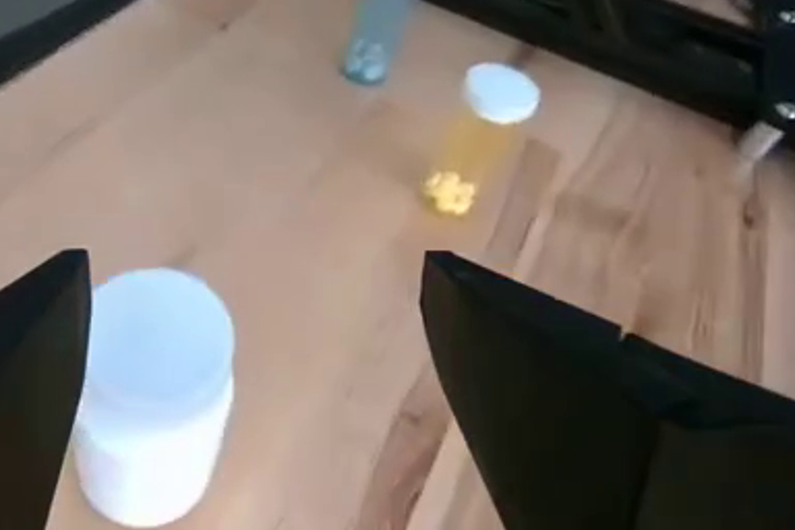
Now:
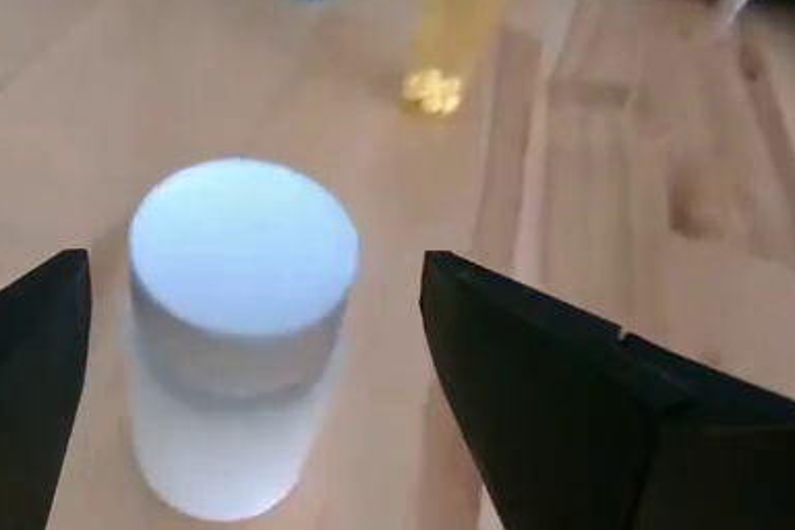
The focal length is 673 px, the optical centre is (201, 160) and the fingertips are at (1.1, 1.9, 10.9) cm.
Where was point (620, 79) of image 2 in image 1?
[624, 205]
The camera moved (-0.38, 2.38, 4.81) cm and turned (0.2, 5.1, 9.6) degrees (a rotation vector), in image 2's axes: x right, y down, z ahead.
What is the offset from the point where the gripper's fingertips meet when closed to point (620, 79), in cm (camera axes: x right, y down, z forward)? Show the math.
Match in image 1: (624, 205)
Lens distortion: small
With the camera's turn undone = (624, 205) rotated by (-0.2, -5.1, -9.6) degrees = (547, 142)
Parallax in x = 547 - 620 = -73 px
Pixels from centre = 547 - 201 = 346 px
Depth = (focal length * move right - pixels from centre * move ahead) / parallax = (673 * (-0.38) - 346 * 4.81) / (-73) = (-255.74 - 1664.26) / (-73) = -1920 / (-73) = 26.3 cm
Right of the camera = (x - centre x) * depth / focal length = (620 - 201) * 26.3 / 673 = 16.4 cm
Down from the camera = (y - centre y) * depth / focal length = (79 - 160) * 26.3 / 673 = -3.2 cm
From the fingertips = (right, down, depth) - fingertips = (16.4, -3.2, 26.3) - (1.1, 1.9, 10.9) = (15.3, -5.1, 15.4) cm
Between the fingers? no
